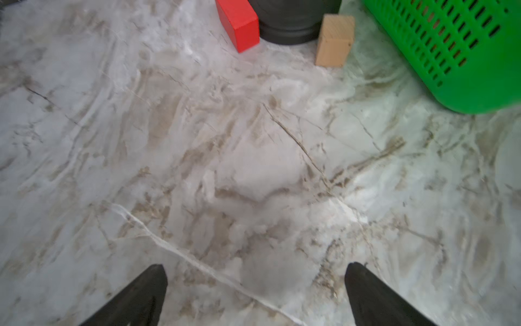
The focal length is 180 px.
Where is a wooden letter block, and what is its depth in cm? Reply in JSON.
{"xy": [337, 30], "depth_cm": 17.0}
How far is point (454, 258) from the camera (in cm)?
14.1
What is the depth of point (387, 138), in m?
0.170
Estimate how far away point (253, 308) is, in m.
0.143
